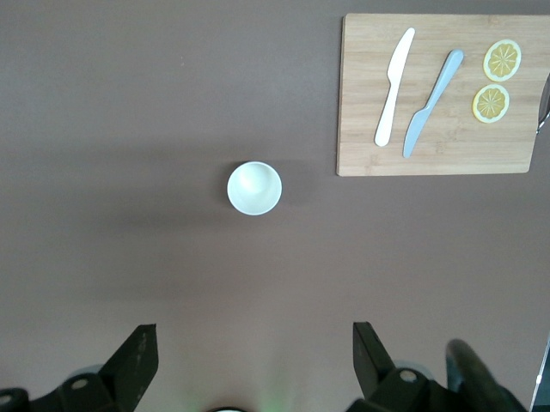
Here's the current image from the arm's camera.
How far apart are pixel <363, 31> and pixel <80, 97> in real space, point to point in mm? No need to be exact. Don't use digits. four hundred thirty-one millimetres
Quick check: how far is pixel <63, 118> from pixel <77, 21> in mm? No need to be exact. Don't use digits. one hundred thirty-eight millimetres
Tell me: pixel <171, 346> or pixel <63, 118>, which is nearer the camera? pixel <63, 118>
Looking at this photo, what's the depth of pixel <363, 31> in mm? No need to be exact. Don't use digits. four hundred eighty-seven millimetres
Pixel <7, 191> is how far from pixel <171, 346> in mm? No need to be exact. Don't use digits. three hundred eighty millimetres
